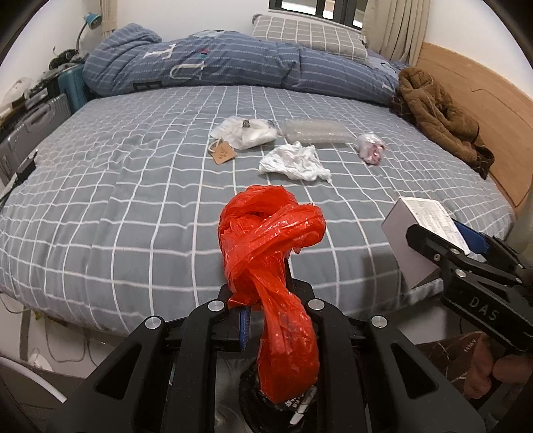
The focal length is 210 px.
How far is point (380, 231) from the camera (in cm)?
23.5
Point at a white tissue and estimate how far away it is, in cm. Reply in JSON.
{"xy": [296, 161], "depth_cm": 29.2}
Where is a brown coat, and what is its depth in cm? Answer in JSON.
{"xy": [420, 101], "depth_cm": 62.4}
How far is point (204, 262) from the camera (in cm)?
19.1
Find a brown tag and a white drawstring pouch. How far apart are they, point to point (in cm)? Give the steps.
Brown tag: at (223, 152), depth ~ 32.2 cm
White drawstring pouch: at (243, 134), depth ~ 33.3 cm
Gap in the image plane ~ 4.9 cm
Depth gap = 33.3 - 32.2 = 1.1 cm
Distance = sqrt(gap in the image plane**2 + depth gap**2) = sqrt(4.9**2 + 1.1**2) = 5.0 cm
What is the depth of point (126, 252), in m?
0.18
